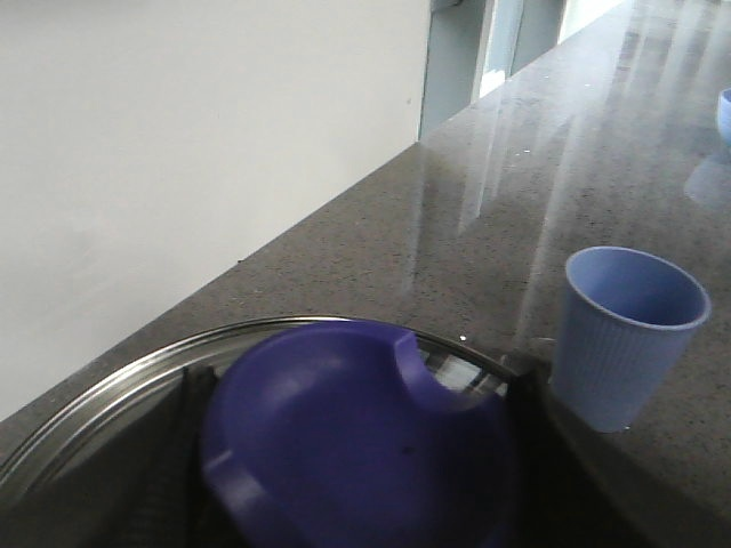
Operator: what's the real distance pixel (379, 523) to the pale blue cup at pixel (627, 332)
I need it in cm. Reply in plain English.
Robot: Close to 27.4 centimetres.
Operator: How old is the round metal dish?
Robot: The photo can't show how old the round metal dish is.
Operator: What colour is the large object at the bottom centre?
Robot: It is dark purplish blue.
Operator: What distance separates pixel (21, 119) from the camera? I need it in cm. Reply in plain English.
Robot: That's 29.8 centimetres.
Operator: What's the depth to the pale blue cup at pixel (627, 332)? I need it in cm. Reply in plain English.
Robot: Estimated at 33.2 centimetres.
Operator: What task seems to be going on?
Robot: Picking up or placing an object at a round metal dish
